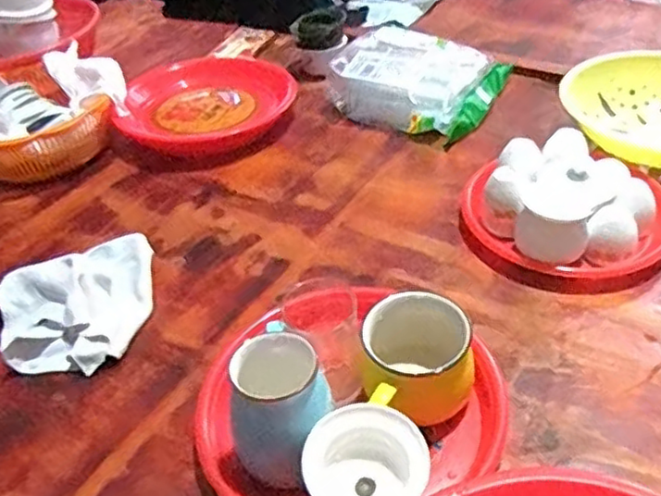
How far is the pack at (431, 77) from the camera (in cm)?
96.4
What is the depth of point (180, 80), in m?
0.939
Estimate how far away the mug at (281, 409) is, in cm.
51.1
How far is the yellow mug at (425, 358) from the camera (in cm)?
56.1
